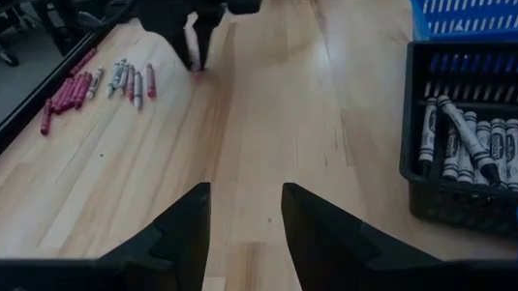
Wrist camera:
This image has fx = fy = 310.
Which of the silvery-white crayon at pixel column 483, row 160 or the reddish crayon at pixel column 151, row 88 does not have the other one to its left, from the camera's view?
the reddish crayon
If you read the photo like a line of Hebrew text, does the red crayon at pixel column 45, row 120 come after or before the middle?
after
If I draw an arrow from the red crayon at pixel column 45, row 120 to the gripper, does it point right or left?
right
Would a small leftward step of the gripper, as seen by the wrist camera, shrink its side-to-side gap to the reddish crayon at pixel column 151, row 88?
yes
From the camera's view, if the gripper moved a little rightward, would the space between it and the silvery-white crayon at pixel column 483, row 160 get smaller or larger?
smaller
